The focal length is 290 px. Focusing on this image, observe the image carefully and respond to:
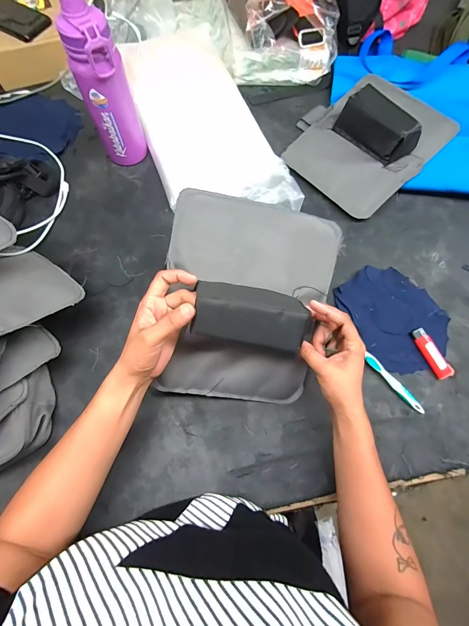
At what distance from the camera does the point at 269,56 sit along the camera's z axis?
2.008 ft

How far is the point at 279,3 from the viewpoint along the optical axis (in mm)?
585

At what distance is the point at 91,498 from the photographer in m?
0.323

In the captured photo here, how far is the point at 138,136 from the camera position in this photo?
0.560 metres

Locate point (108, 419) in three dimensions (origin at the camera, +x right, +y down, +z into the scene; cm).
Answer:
(-13.7, 11.6, 31.9)

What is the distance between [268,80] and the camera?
2.130ft

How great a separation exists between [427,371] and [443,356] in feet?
0.132

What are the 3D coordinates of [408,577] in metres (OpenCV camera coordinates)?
(0.172, 0.261, 0.289)

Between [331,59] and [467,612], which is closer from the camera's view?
[331,59]

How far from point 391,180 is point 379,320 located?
267 millimetres

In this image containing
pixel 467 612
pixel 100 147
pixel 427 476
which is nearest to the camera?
pixel 427 476

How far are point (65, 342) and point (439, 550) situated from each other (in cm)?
139.7

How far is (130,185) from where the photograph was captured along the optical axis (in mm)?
564

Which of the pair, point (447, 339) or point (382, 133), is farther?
point (382, 133)

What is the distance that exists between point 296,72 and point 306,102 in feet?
0.225

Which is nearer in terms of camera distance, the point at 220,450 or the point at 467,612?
the point at 220,450

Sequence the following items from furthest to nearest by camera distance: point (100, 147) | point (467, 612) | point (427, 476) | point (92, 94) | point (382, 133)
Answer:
point (467, 612)
point (100, 147)
point (382, 133)
point (92, 94)
point (427, 476)

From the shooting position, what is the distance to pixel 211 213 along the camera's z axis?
367 millimetres

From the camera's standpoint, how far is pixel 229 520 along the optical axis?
0.297 m

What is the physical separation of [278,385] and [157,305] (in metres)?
0.211

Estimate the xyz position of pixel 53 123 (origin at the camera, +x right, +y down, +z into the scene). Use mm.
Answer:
(-372, -390, 604)

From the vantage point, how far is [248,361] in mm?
409

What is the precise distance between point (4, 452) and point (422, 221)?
2.451 ft
